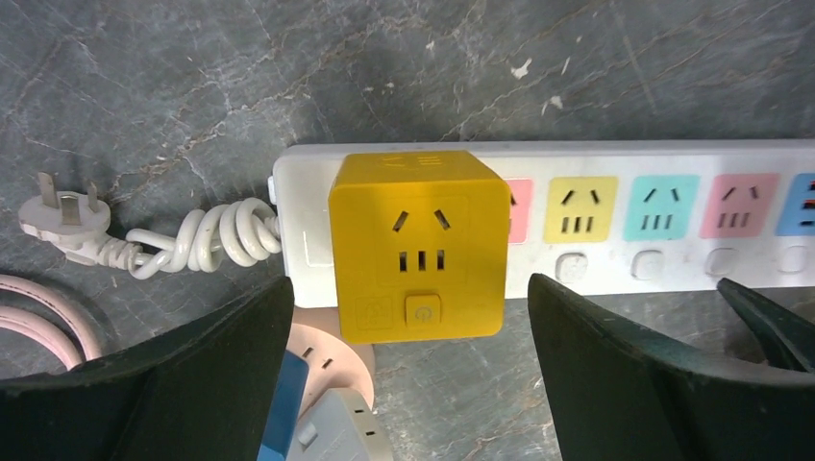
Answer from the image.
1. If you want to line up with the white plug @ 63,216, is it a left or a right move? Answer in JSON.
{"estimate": "left"}
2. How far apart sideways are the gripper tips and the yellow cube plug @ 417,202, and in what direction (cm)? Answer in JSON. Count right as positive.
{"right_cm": 0.3}
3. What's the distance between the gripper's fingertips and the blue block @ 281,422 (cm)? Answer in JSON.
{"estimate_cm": 9.2}
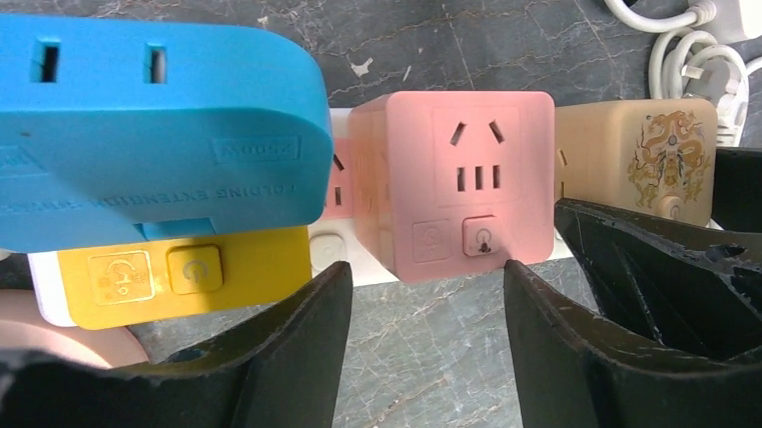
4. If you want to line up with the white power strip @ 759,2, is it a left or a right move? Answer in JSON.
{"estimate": "right"}
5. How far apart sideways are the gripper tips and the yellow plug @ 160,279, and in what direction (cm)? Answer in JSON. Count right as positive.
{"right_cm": -6.8}
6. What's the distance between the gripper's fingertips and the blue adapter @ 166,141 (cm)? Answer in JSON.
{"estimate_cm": 9.7}
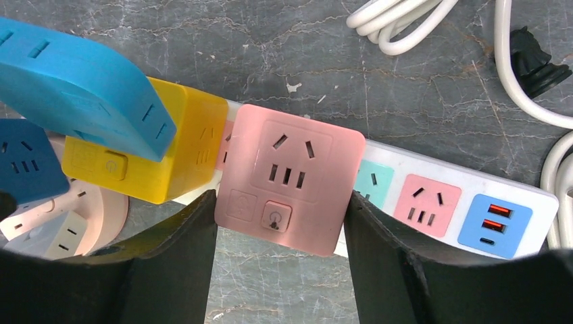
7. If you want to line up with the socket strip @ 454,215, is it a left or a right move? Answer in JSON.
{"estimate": "right"}
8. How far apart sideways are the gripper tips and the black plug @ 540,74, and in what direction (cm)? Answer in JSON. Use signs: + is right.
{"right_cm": 15.4}
